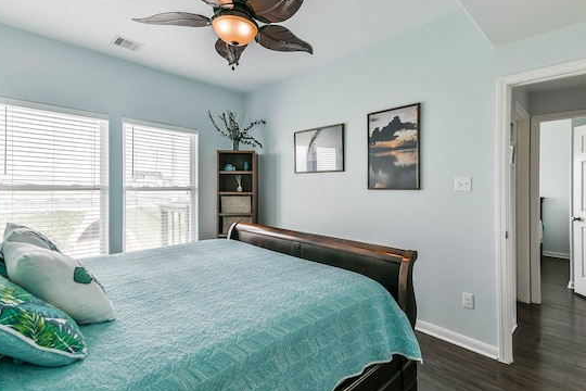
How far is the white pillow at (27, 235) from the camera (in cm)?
145.9
